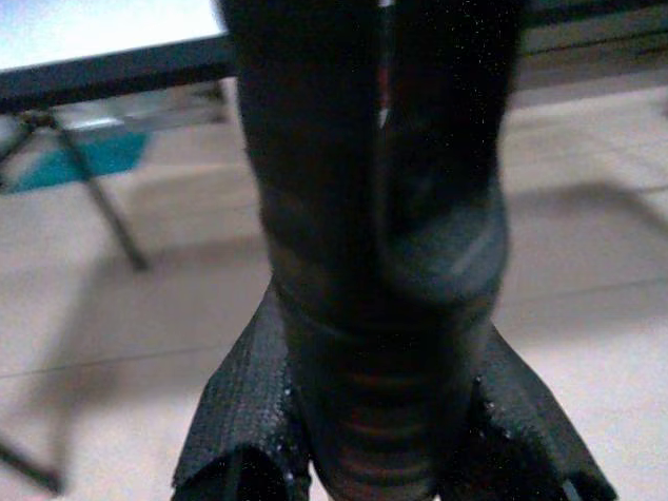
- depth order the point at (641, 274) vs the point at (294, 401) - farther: point at (641, 274)
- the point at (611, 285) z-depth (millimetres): 845
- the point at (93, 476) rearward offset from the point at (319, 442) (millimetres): 725
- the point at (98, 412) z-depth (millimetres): 867
